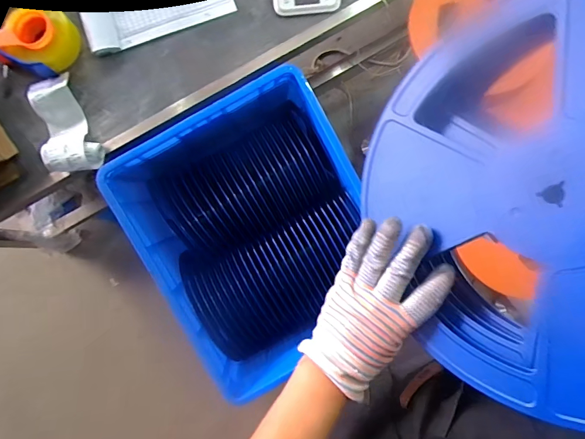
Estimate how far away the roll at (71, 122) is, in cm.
76.9
